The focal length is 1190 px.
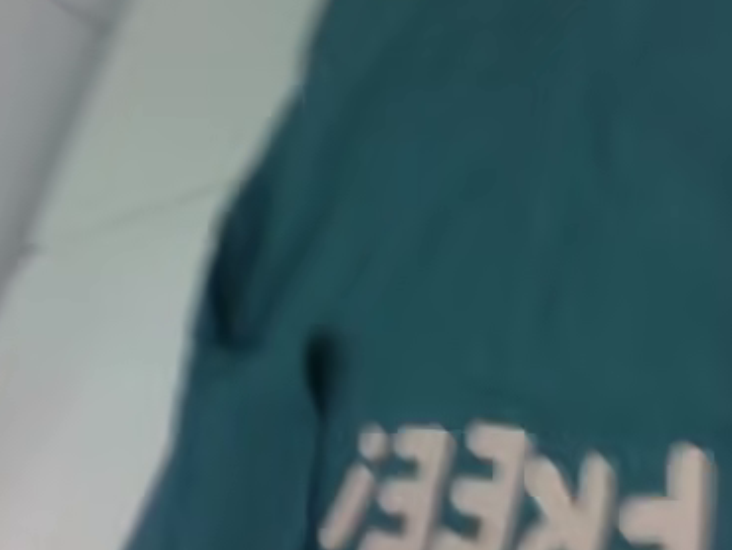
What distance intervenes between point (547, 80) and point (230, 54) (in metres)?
0.346

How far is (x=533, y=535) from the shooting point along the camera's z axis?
1.309 ft

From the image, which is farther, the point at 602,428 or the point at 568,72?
the point at 568,72

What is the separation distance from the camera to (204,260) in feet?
2.058

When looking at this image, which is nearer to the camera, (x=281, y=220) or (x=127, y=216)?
(x=281, y=220)

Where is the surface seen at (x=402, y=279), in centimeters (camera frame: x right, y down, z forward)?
(1.6, 0.2, 51.7)

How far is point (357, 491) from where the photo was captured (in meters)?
0.477

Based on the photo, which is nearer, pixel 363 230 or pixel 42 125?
pixel 363 230

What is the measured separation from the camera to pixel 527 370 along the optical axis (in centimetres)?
43.4

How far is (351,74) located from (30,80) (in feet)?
1.523

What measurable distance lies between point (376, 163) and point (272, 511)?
0.570ft

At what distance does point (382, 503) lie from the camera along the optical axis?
462 millimetres

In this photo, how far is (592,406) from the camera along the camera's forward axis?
40.3 cm

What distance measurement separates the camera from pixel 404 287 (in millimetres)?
513

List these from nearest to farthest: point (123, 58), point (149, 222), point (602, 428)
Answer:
point (602, 428), point (149, 222), point (123, 58)

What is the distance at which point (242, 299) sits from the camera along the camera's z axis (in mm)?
604

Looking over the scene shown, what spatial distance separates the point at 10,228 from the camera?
0.986 metres

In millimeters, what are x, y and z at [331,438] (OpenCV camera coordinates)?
(-15, 68, 505)

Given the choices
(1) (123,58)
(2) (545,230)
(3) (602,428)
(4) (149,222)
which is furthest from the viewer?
(1) (123,58)

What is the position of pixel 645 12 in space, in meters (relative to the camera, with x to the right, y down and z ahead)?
(0.111, -0.104, 0.475)

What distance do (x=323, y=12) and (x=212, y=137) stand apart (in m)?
0.116

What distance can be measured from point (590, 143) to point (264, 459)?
197 mm

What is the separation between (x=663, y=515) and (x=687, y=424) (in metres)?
0.029
